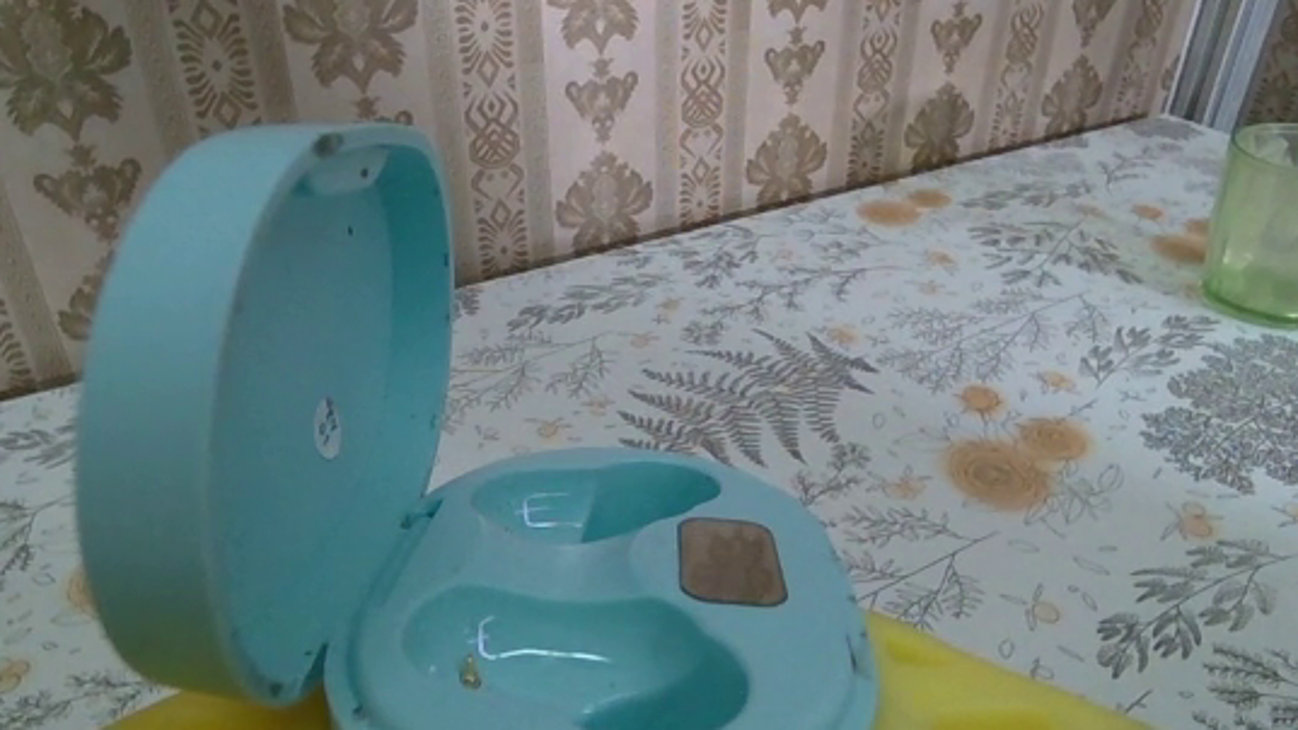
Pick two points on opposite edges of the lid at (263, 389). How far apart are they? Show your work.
Real size ≈ 3.7 cm
Opposite edges: (220, 693), (301, 128)
Size in pixels = √((301 - 220)² + (693 - 128)²) = 571 px
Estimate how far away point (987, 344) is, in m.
0.500
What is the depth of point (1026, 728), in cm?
6.7
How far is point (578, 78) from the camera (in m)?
0.557
